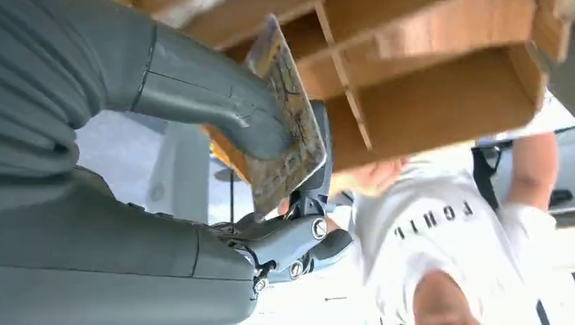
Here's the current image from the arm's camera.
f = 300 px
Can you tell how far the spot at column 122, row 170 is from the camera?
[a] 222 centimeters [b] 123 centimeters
[a]

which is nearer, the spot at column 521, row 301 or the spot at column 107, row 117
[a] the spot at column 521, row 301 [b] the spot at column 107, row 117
[a]

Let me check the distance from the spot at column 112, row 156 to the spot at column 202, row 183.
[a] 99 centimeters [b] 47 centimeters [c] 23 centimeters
[a]

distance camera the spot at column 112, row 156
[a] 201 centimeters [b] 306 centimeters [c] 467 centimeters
[a]

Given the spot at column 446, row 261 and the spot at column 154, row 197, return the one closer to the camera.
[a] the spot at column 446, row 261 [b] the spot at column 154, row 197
[a]

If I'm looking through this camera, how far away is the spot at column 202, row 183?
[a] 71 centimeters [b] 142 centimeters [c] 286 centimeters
[b]

